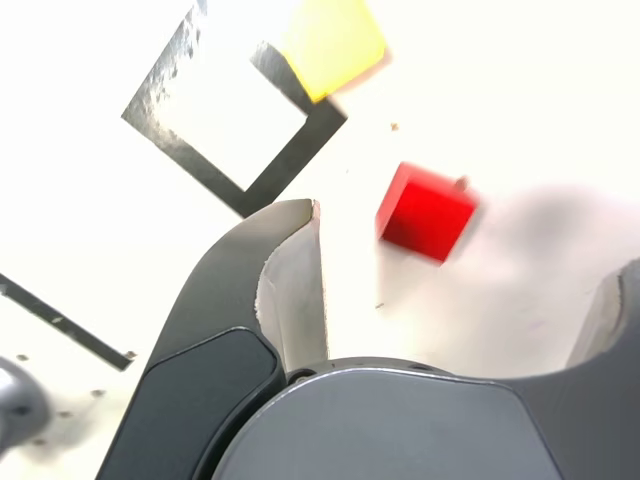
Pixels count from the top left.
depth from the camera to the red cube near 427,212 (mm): 213
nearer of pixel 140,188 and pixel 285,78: pixel 285,78
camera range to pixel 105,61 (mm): 229
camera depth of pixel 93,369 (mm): 336
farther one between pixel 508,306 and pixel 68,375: pixel 68,375
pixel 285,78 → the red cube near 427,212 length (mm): 111
